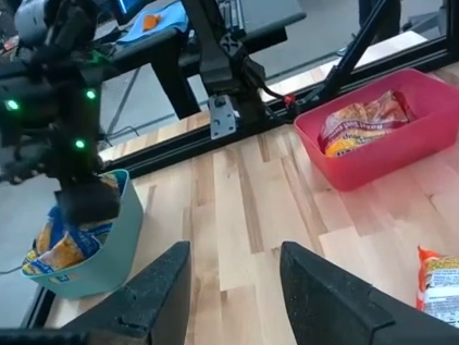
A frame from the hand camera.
Need the left-right offset of the teal bin at (111, 248) wrt the fingertips.
A. 0.136 metres to the left
B. 0.136 metres to the right
A.
how far ahead of the gripper tips is the teal bin at (111, 248) along its axis
A. 0.322 metres
B. 0.478 metres
A.
